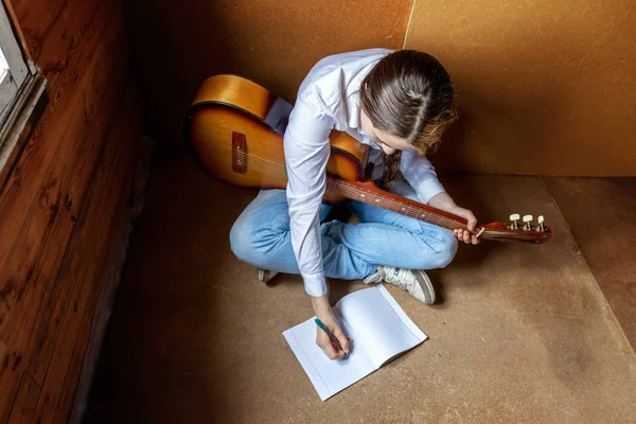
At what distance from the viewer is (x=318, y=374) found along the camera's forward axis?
1230 mm

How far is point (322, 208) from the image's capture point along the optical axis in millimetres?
1396

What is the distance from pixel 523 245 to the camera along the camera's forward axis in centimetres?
157

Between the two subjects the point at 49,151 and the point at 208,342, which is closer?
the point at 49,151

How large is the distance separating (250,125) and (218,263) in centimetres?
42

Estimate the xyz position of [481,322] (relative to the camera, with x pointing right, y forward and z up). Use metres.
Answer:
(0.44, 1.38, -0.30)

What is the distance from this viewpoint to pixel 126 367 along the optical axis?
1.22m

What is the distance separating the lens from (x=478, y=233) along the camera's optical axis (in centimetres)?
125

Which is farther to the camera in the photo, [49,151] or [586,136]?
[586,136]

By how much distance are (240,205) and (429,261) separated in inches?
23.5

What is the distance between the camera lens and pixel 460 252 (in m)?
1.54

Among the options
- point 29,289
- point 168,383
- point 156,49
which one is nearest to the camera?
point 29,289

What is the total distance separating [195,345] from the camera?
50.0 inches

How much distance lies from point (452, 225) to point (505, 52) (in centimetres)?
52

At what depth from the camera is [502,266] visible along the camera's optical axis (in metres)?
1.51

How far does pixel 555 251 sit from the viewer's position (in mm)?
1560

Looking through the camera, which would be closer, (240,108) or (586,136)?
(240,108)

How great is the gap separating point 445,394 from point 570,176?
0.98 meters

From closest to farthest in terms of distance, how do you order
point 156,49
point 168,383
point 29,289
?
point 29,289, point 168,383, point 156,49

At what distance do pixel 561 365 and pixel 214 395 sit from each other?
2.84 feet

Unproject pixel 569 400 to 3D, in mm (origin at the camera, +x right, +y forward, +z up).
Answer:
(611, 1255, -457)

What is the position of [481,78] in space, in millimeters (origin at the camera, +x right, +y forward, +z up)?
(468, 1477, 380)

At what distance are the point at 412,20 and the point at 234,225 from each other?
71cm
